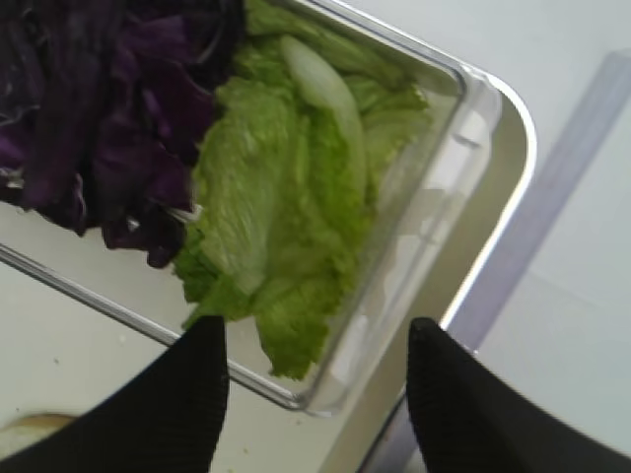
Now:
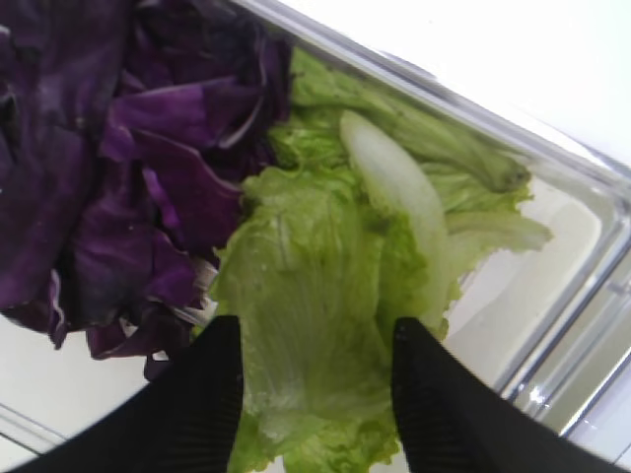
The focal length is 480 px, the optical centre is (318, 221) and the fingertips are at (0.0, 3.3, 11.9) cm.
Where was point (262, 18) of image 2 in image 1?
out of view
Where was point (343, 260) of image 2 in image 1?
[289, 148]
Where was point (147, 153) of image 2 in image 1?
[146, 70]
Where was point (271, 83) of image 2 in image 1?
[229, 11]
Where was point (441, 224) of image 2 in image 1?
[356, 115]
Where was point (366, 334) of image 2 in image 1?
[308, 208]
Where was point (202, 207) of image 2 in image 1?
[186, 113]
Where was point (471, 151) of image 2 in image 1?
[373, 62]
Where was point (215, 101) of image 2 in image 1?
[191, 27]
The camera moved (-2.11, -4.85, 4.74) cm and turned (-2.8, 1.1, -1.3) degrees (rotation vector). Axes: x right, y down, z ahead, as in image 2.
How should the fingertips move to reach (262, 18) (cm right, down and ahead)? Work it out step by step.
Match in image 1: out of view, so can't triangulate
Depth by eye ~ 11.6 cm
Right of the camera = (x - centre x) * depth / focal length = (262 - 318) * 11.6 / 480 = -1.4 cm
Down from the camera = (y - centre y) * depth / focal length = (18 - 221) * 11.6 / 480 = -4.9 cm
Offset = (right, down, depth) - fingertips = (-1.4, -4.9, 11.6) - (0.0, 3.3, 11.9) = (-1.4, -8.2, -0.3) cm
Would closing now pinch that exact spot? no
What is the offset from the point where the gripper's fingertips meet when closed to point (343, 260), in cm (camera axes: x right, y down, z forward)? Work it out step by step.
Match in image 1: (289, 148)
Lens distortion: small
With the camera's turn undone = (289, 148) rotated by (2.8, -1.1, 1.3) degrees = (281, 123)
Shift in y = 123 - 260 = -137 px
Pixels from centre = 123 - 221 = -98 px
Depth = (focal length * move down - pixels from centre * move ahead) / shift = (480 * (-4.85) - (-98) * 4.74) / (-137) = (-2328 - (-464.52)) / (-137) = -1863.48 / (-137) = 13.6 cm
Right of the camera = (x - centre x) * depth / focal length = (343 - 318) * 13.6 / 480 = 0.7 cm
Down from the camera = (y - centre y) * depth / focal length = (260 - 221) * 13.6 / 480 = 1.1 cm
Offset = (right, down, depth) - fingertips = (0.7, 1.1, 13.6) - (0.0, 3.3, 11.9) = (0.7, -2.2, 1.7) cm
Would closing now pinch that exact spot? no
